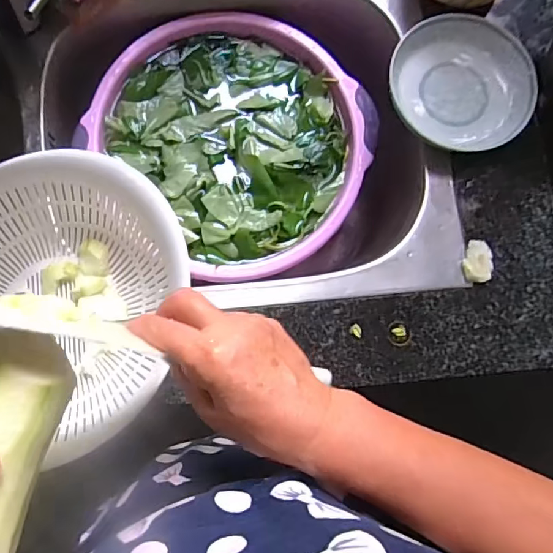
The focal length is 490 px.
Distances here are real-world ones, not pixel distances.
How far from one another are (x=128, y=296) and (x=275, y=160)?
9.75 inches

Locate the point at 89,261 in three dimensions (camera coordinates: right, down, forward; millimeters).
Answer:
(-191, -15, 468)

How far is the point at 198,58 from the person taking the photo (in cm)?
61.1

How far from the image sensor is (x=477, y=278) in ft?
1.79

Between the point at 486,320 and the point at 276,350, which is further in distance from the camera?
the point at 486,320

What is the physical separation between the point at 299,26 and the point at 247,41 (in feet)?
0.21

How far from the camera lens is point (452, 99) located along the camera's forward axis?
0.58m

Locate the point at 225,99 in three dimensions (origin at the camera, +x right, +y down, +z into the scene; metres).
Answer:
(-0.067, -0.214, 0.602)

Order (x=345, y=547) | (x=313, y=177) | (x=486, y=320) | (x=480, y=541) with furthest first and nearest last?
(x=313, y=177), (x=486, y=320), (x=480, y=541), (x=345, y=547)

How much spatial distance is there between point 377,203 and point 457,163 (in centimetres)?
11.9

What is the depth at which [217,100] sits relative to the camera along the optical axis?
60.1cm

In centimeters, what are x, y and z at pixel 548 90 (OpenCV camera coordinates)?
(28.4, -19.8, 59.6)

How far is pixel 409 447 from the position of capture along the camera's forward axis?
0.957 feet

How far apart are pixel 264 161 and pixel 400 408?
0.34 meters

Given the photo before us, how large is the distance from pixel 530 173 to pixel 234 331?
1.420 ft

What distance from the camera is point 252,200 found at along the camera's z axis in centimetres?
58.3

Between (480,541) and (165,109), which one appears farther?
(165,109)

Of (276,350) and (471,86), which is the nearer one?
(276,350)

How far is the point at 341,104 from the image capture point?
620 mm

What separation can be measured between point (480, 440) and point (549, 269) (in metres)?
0.20

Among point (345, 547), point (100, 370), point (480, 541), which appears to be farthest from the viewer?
point (100, 370)

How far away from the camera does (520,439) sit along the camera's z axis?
570 mm

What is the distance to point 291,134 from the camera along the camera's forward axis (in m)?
0.61
